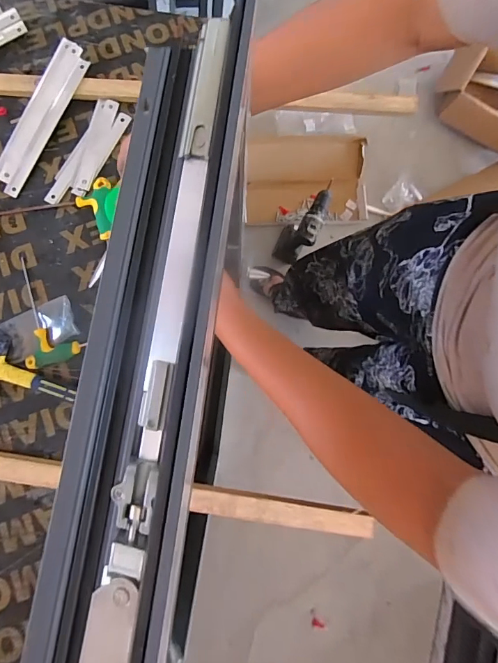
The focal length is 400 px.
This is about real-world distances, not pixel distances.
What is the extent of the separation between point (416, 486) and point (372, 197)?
1.373 m

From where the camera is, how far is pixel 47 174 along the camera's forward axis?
0.485m

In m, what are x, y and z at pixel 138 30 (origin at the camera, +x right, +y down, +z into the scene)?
(-0.165, -0.459, 0.504)

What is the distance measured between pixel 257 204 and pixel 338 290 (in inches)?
29.25

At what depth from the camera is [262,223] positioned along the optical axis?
55.09 inches

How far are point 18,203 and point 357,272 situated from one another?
0.535 meters

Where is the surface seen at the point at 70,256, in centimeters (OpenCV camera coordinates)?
(-24.1, -10.5, 49.5)

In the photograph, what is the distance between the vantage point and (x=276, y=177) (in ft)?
4.563

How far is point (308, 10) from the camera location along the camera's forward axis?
31.7cm

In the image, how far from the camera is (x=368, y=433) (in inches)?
14.45

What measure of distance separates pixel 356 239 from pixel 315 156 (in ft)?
2.732

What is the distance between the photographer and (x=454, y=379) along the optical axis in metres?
0.431

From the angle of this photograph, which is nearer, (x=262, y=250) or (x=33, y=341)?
(x=33, y=341)

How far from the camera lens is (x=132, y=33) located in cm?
50.4

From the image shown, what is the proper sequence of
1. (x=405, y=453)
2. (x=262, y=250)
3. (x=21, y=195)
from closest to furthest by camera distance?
(x=405, y=453) → (x=21, y=195) → (x=262, y=250)

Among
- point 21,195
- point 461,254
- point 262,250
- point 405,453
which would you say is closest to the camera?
point 405,453

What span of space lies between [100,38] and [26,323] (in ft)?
1.422

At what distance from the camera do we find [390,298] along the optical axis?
584 millimetres

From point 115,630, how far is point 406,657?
5.556 feet

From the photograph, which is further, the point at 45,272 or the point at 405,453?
the point at 45,272

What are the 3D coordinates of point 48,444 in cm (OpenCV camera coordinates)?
(-25.2, 13.1, 49.9)

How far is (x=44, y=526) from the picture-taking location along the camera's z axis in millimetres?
502

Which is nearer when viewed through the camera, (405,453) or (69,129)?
(405,453)
